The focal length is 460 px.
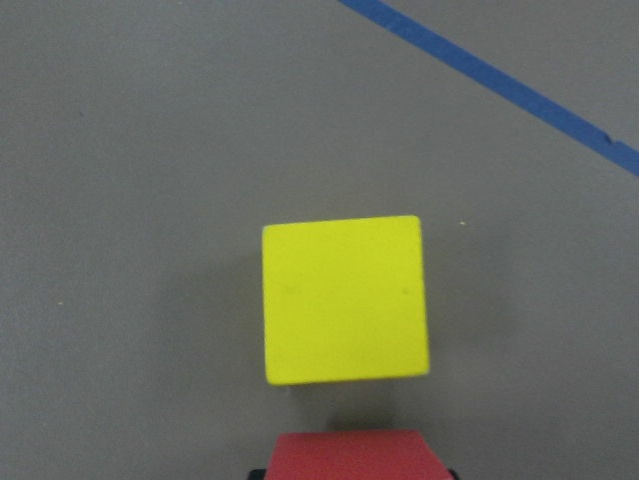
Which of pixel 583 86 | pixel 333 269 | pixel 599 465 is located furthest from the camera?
pixel 583 86

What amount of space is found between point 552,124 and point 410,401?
5.84 inches

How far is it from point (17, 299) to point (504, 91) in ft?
0.832

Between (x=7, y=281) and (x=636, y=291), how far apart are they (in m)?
0.295

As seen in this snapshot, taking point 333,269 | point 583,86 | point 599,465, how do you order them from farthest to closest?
point 583,86 → point 599,465 → point 333,269

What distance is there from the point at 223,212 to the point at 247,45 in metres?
0.085

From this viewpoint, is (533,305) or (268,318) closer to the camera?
(268,318)

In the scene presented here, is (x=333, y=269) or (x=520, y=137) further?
(x=520, y=137)

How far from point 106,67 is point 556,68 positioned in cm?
22.3

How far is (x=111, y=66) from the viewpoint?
231 mm

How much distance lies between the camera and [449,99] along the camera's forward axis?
226 mm

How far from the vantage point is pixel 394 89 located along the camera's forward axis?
0.227 metres

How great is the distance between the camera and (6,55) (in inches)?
9.12

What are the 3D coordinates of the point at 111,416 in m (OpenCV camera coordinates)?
(-0.094, 0.079, 0.209)

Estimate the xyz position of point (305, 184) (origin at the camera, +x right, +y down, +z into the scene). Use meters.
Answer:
(-0.007, -0.028, 0.222)

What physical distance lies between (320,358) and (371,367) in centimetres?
1.7

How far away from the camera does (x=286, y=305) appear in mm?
156

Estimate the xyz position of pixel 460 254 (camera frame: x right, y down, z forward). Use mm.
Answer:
(66, 6, 217)

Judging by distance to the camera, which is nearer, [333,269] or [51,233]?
[333,269]

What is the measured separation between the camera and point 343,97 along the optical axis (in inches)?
8.93

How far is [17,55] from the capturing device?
231mm

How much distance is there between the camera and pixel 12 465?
209 millimetres

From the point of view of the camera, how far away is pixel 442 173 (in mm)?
222
